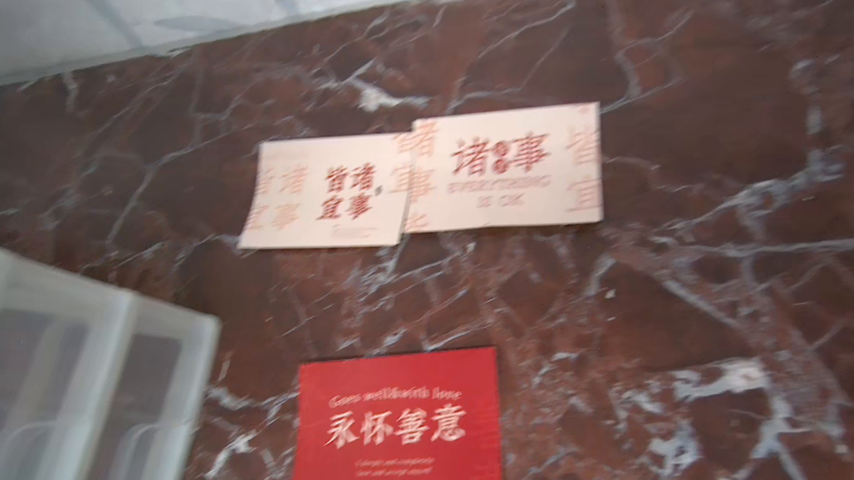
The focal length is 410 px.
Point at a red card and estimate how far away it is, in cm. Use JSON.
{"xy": [401, 433], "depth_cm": 27.8}
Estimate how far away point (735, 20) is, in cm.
31.1
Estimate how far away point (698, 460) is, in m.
0.236
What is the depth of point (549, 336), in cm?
27.4
